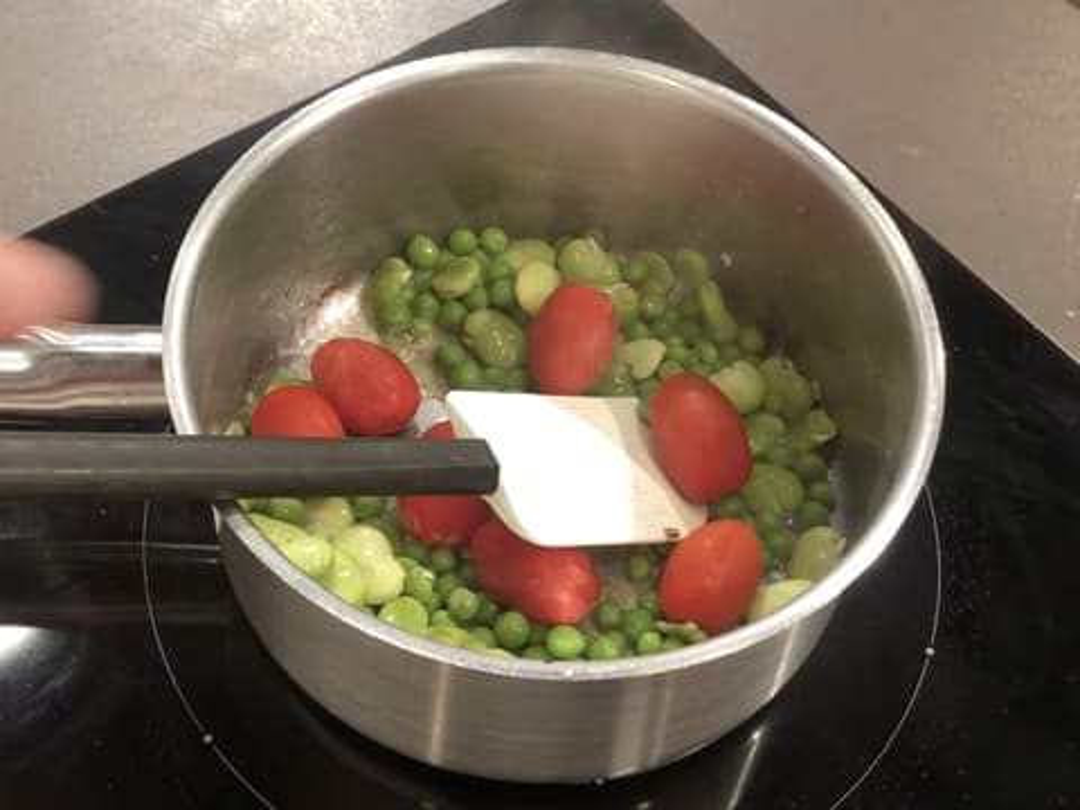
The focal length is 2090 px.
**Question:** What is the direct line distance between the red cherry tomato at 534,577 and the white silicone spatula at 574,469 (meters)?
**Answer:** 0.033 m

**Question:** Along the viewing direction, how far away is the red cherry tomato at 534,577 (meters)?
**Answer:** 0.529 m

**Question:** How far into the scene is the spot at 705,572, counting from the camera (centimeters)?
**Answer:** 52.3 cm

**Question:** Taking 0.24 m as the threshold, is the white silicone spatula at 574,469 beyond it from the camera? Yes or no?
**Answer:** Yes

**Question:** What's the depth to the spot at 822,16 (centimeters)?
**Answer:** 70.6 cm

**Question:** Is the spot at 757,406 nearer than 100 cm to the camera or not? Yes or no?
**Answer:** Yes

